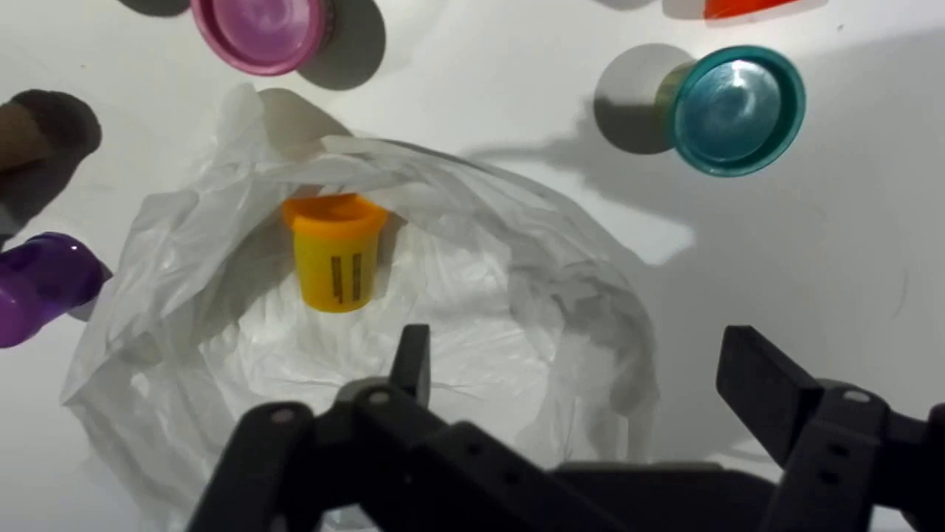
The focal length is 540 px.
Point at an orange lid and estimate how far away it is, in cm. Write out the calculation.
Pixel: (326, 216)
Opposite edges: (285, 221), (387, 213)
Size in the image = √((387 − 285)² + (221 − 213)²) = 102 px
Physical size ≈ 4.7 cm
Depth = focal length × physical size / size in the image = 540 × 4.7 / 102 = 24.9 cm
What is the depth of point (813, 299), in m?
0.300
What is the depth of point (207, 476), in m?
0.304
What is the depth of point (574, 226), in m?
0.282
